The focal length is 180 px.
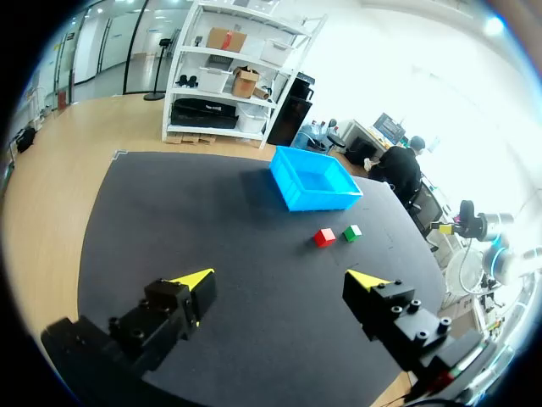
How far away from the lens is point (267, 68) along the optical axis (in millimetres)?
1602

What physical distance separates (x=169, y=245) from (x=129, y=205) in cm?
12.0

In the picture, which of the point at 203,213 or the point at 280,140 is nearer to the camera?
the point at 203,213

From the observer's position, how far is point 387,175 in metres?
1.669

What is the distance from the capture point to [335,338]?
9.47 inches

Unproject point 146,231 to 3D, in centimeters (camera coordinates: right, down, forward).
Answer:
(-22.1, 4.1, 23.7)

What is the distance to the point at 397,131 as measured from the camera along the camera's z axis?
91.91 inches

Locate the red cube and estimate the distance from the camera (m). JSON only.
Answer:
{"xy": [324, 237], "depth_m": 0.358}

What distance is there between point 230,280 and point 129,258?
17.1 centimetres

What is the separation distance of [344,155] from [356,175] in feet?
1.670

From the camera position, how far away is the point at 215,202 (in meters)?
0.342

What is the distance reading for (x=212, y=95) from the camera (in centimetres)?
128.1

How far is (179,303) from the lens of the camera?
0.063m

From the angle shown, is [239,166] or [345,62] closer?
[239,166]

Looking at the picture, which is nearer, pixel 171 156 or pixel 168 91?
pixel 171 156

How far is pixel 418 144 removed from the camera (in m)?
1.384

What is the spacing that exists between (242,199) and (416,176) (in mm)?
1905

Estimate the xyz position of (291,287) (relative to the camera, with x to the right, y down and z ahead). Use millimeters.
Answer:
(22, 137, 286)
